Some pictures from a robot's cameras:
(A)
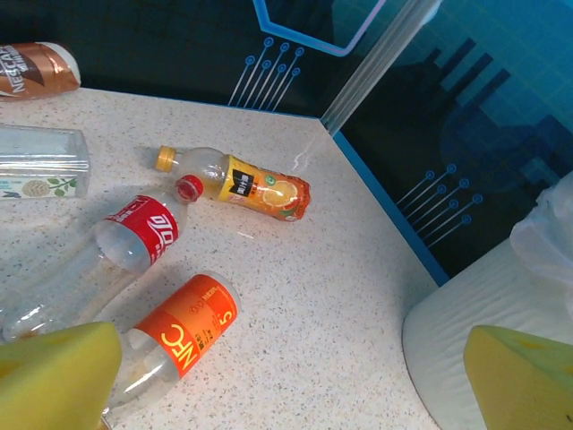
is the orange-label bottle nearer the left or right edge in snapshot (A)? Left
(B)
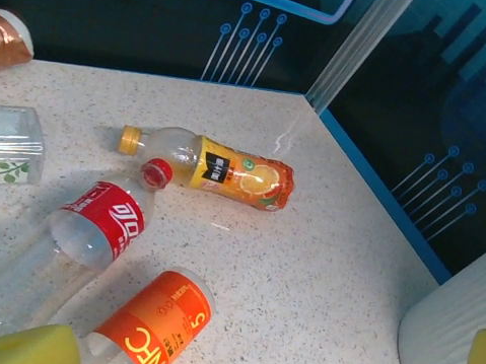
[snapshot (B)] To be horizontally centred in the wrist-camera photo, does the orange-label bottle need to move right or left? Right
